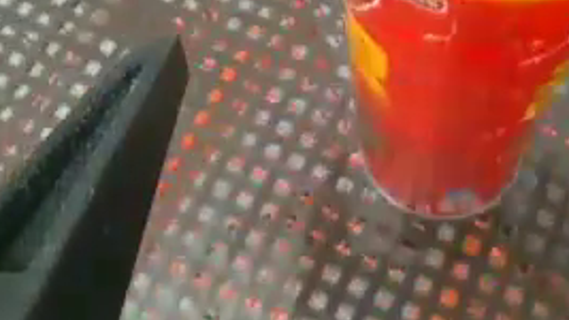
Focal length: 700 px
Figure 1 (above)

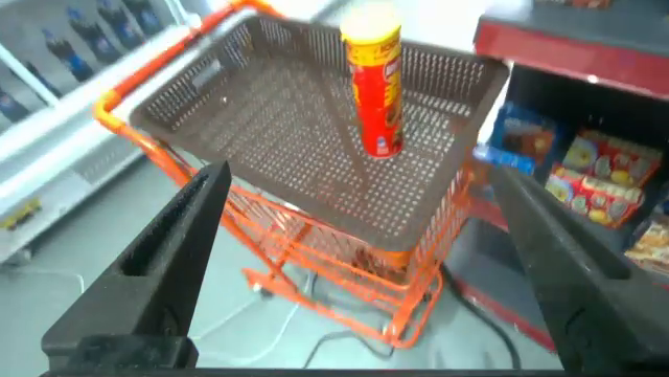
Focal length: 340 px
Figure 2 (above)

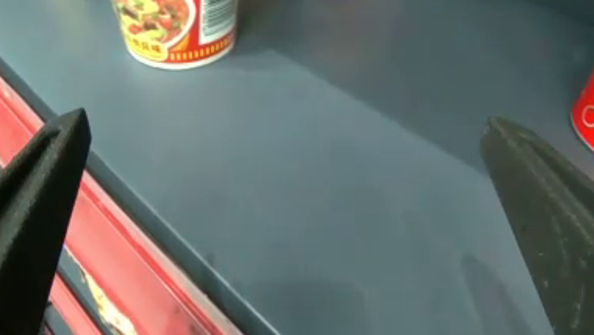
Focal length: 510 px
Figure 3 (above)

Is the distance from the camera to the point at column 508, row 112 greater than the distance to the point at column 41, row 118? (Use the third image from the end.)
No.
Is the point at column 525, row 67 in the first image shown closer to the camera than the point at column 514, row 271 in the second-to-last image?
Yes.
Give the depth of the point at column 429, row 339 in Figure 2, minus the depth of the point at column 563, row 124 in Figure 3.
80.4 centimeters.
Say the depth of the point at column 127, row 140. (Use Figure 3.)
Around 24.8 centimeters.
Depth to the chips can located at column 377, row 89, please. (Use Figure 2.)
Around 42.1 centimeters.
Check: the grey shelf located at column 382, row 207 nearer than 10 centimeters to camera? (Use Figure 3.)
No.
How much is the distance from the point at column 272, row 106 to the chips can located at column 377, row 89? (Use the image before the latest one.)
Around 28.6 centimeters.
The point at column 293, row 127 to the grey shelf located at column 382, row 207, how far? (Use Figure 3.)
Around 6.2 centimeters.
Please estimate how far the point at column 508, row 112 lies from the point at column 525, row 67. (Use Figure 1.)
Around 2.7 centimeters.
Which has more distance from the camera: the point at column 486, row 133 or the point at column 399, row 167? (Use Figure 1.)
The point at column 399, row 167.
